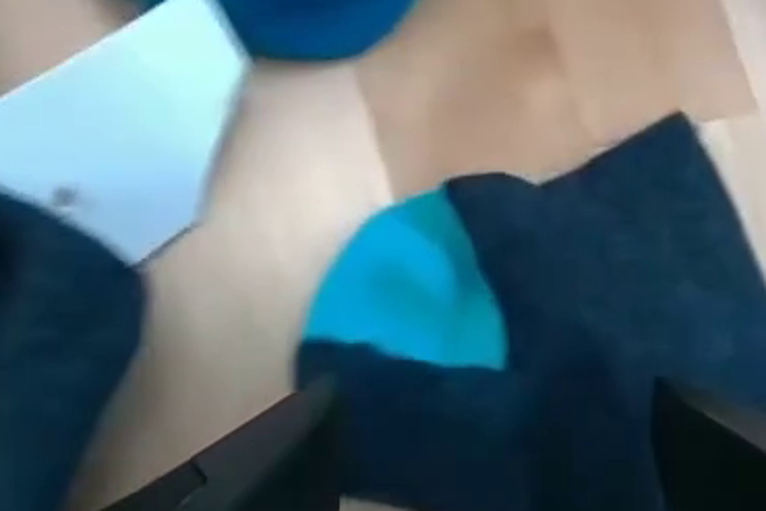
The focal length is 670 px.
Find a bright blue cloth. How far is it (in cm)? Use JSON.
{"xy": [404, 301], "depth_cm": 13.8}
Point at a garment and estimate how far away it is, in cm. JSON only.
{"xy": [506, 445], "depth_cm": 13.5}
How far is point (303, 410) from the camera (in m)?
0.089
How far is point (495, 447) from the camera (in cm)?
13.4
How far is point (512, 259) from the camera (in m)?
0.143
